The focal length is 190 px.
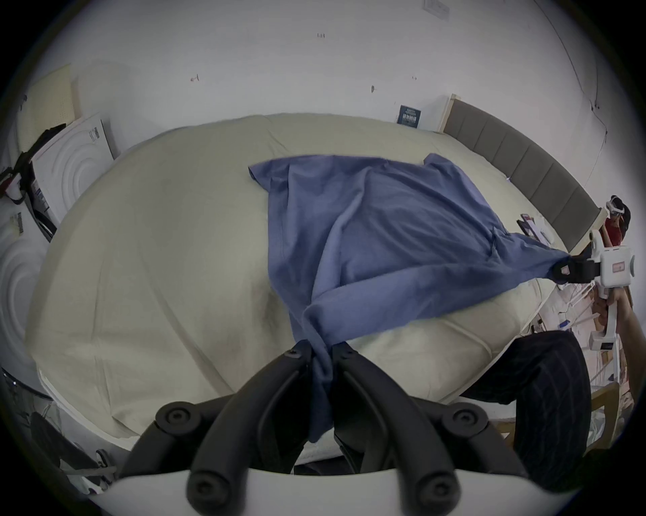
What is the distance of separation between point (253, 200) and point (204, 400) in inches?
11.18

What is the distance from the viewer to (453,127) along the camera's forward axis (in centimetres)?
88.5

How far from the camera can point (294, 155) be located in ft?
1.34

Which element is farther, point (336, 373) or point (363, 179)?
point (363, 179)

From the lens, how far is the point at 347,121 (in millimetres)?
716

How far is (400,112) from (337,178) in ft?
3.63

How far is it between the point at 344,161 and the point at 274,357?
1.188 ft

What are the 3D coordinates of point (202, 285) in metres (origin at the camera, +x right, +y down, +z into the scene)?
(-0.142, 0.031, 0.195)

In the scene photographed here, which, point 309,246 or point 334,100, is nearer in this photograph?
point 309,246

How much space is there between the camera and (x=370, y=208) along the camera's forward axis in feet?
0.97

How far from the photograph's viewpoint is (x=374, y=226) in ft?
0.89

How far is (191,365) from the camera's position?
141mm

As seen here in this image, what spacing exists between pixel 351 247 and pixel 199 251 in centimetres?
20.4

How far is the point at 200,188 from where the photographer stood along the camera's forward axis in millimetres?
305

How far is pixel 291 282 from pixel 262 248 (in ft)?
0.22

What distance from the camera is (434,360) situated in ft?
0.56

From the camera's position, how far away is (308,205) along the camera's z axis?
28.4 cm

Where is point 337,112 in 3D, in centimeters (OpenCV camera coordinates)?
(8.0, -84.2, 89.0)

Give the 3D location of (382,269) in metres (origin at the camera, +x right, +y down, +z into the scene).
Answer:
(0.070, 0.013, 0.222)

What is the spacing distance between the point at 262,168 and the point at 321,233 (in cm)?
19.4

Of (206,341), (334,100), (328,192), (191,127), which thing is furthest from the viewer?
(334,100)

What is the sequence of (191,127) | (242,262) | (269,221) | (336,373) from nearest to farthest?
1. (336,373)
2. (242,262)
3. (269,221)
4. (191,127)

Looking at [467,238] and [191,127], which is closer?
[467,238]
